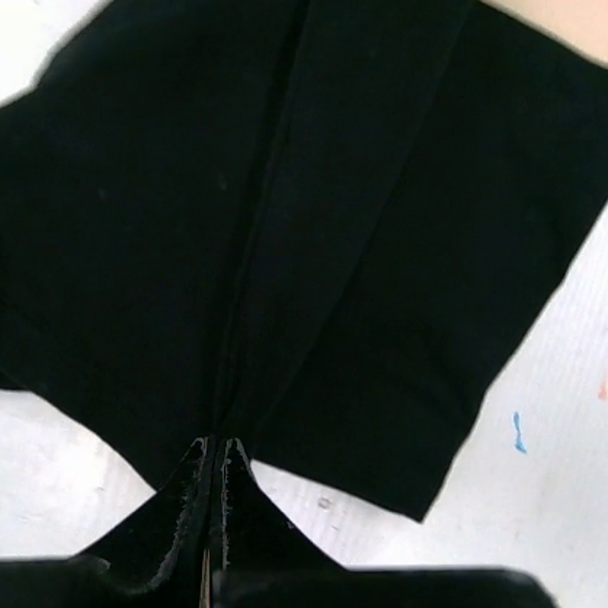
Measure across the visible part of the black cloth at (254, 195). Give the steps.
Physical span ≈ 19.5 cm
Edges: (44, 72), (514, 348)
Apparent span = sqrt((514 - 44)^2 + (348 - 72)^2) = 545 px
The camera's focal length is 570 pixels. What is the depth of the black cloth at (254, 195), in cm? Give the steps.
Distance = focal length * physical span / apparent span = 570 * 19.5 / 545 = 20.4 cm
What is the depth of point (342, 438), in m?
0.212
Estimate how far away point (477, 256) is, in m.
0.207
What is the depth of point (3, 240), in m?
0.198
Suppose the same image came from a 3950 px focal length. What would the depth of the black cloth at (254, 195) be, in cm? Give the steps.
Distance = focal length * physical span / apparent span = 3950 * 19.5 / 545 = 141.3 cm
